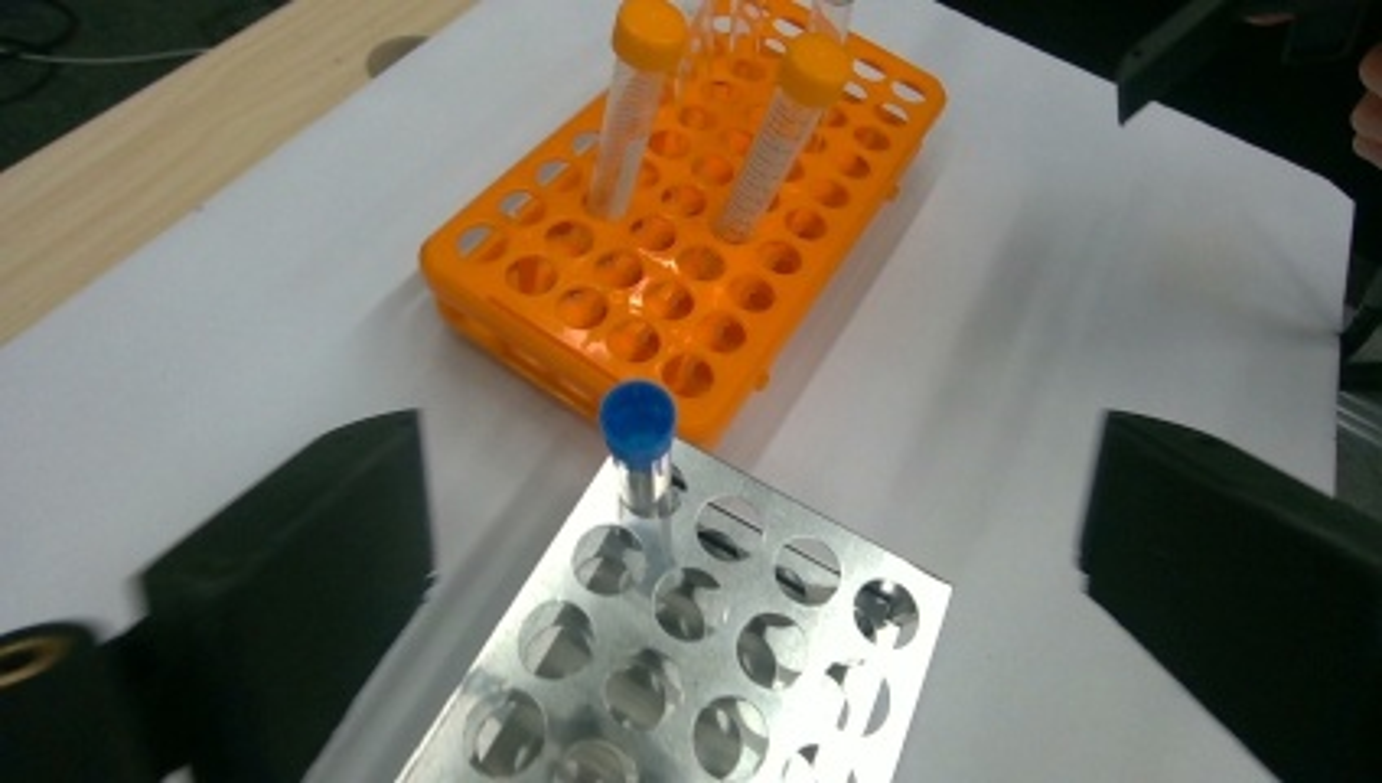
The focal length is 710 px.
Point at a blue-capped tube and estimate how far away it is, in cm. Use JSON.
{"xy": [637, 406], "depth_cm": 15.0}
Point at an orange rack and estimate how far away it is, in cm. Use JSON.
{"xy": [601, 301], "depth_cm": 25.4}
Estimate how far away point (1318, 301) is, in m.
0.383
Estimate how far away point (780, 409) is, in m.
0.298
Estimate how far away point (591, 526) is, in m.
0.186
